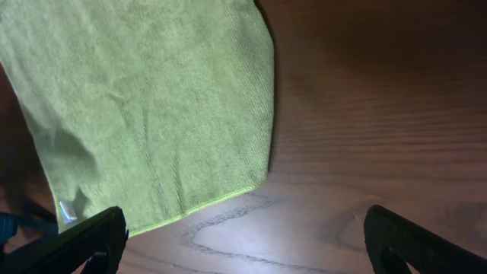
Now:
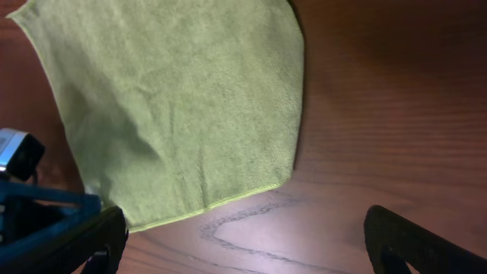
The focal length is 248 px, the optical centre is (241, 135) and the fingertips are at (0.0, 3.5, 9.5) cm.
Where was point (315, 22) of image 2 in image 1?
[283, 26]
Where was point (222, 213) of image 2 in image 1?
[200, 218]
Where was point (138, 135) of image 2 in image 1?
[112, 143]
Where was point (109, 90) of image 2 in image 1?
[79, 98]
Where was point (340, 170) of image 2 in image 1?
[313, 169]
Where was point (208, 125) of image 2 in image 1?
[183, 130]
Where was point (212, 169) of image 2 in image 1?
[189, 174]
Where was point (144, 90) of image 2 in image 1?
[117, 97]
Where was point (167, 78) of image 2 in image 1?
[139, 83]
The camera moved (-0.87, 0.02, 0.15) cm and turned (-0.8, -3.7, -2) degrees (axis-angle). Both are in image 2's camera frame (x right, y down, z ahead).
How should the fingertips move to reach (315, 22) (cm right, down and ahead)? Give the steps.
Same point in image 1: (283, 26)
Lens distortion: small
Without the rotation = (283, 26) rotated by (0.8, 3.7, 2) degrees = (304, 22)
Parallax in x = 304 - 315 = -11 px
Pixels from centre = 304 - 241 = 63 px
Depth = (focal length * move right - pixels from centre * move ahead) / parallax = (248 * (-0.87) - 63 * 0.15) / (-11) = (-215.76 - 9.45) / (-11) = -225.21 / (-11) = 20.5 cm
Right of the camera ≈ 6.2 cm
Down from the camera ≈ -9.5 cm
Offset = (right, down, depth) - fingertips = (6.2, -9.5, 20.5) - (0.0, 3.5, 9.5) = (6.2, -13.0, 11.0) cm
Is that point where the fingertips would close? no
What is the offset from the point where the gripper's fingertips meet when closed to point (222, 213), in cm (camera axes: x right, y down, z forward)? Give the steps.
Same point in image 1: (200, 218)
Lens distortion: small
Without the rotation = (200, 218) rotated by (0.8, 3.7, 2) degrees = (214, 212)
Parallax in x = 214 - 222 = -8 px, too small to triangulate
Depth by eye ≈ 24.6 cm
Right of the camera = (x - centre x) * depth / focal length = (222 - 241) * 24.6 / 248 = -1.9 cm
Down from the camera = (y - centre y) * depth / focal length = (213 - 135) * 24.6 / 248 = 7.7 cm
Offset = (right, down, depth) - fingertips = (-1.9, 7.7, 24.6) - (0.0, 3.5, 9.5) = (-1.9, 4.2, 15.1) cm
Is that point where the fingertips would close? no
